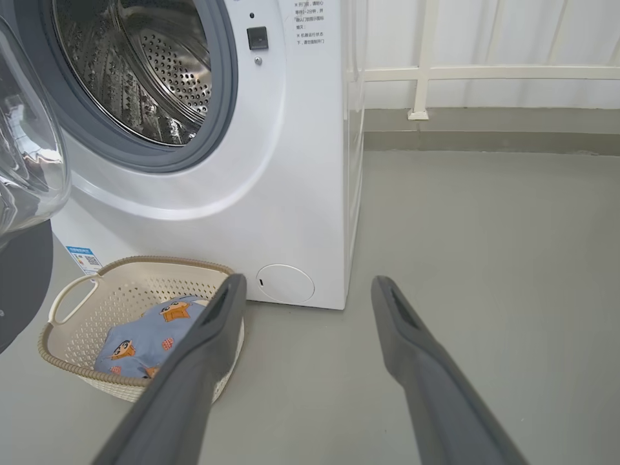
Going straight from the grey-blue gasket at [221, 109] to the point at [254, 132] covers 5 cm.
The range offset of the grey floor at [532, 272] beyond the grey-blue gasket at [221, 109] is 24 cm.
The distance between the lens and the point at [221, 175] is 46 cm.
The range from the camera to the point at [479, 112] is 111 cm.
